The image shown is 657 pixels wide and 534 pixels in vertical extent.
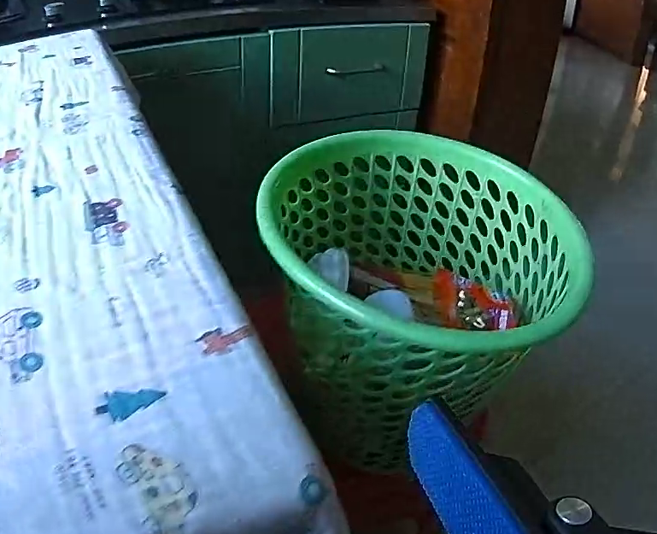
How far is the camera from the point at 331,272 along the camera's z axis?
1.417 feet

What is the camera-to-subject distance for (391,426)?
421 millimetres

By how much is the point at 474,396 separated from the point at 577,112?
3.077 meters

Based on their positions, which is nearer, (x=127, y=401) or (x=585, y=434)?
(x=127, y=401)

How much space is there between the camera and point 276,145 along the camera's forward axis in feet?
3.574

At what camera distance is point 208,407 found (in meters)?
0.229

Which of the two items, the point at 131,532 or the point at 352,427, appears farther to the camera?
the point at 352,427

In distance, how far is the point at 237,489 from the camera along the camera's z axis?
0.200 metres

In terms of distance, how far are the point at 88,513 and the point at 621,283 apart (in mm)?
1880

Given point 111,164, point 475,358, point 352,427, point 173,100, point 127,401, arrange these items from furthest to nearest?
point 173,100 → point 352,427 → point 111,164 → point 475,358 → point 127,401

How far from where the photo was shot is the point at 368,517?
0.535m

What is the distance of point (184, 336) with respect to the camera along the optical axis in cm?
25.9

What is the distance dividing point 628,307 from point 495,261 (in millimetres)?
1366

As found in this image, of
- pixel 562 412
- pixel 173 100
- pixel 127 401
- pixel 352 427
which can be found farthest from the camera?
pixel 562 412

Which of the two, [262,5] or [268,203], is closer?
[268,203]

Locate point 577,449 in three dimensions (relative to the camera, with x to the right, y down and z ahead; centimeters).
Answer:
(63.9, 43.6, 114.4)

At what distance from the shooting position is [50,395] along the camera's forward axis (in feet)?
0.716

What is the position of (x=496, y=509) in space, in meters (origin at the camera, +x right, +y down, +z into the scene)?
(0.030, 0.040, 0.079)

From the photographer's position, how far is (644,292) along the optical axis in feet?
5.377

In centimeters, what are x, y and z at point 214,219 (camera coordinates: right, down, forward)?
(-25.1, -10.6, 113.7)

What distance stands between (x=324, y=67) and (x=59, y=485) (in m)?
0.984

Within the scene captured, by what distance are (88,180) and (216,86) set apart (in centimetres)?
63.7

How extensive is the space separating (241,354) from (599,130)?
3090 mm
